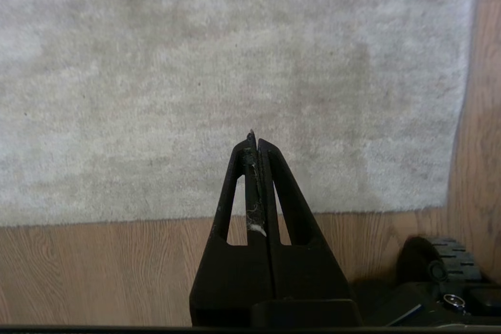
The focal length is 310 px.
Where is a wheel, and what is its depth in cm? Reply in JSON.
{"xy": [436, 260], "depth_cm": 48.3}
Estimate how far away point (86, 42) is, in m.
0.509
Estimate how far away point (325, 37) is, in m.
0.490
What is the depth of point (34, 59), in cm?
52.1
